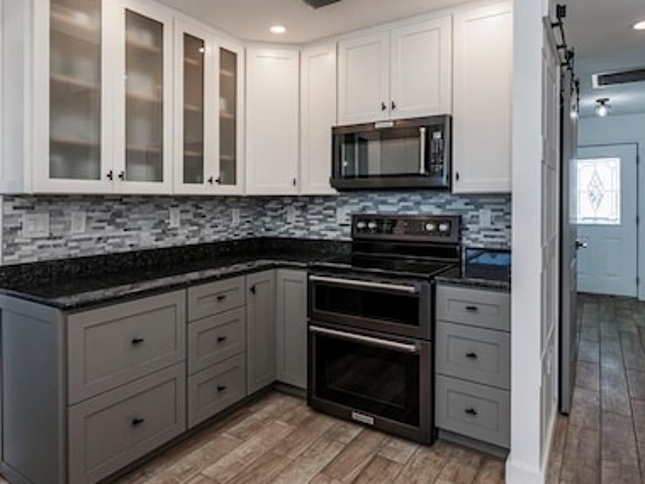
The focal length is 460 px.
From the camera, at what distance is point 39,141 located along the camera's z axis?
1.99 meters

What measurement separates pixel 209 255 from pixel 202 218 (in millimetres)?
281

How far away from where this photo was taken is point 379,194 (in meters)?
3.31

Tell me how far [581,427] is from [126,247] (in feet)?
9.53

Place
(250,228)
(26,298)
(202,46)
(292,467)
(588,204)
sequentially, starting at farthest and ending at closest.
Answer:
1. (588,204)
2. (250,228)
3. (202,46)
4. (292,467)
5. (26,298)

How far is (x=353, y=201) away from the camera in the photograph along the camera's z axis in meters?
3.44

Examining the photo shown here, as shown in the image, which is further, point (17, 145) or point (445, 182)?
point (445, 182)

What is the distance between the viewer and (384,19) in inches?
111

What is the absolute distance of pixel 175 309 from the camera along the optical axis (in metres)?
2.36

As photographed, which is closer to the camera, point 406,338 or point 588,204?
point 406,338

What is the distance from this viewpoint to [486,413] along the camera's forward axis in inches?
95.4

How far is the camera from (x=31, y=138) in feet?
6.43

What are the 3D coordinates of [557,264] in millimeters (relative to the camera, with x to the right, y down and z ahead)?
(1447, 120, 2941)

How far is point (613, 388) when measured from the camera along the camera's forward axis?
3401mm

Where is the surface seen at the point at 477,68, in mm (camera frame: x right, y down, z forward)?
(891, -1011, 2612)

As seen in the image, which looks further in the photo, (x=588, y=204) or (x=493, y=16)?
(x=588, y=204)

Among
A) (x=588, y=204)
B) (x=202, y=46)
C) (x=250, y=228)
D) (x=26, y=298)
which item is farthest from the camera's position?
(x=588, y=204)

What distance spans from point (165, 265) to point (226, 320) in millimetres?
594

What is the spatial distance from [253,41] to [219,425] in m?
2.57

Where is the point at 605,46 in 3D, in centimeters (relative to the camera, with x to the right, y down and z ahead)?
(206, -144, 335)

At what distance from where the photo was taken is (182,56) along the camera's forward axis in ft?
8.79

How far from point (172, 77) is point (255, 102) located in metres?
0.74

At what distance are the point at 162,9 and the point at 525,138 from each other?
2098mm
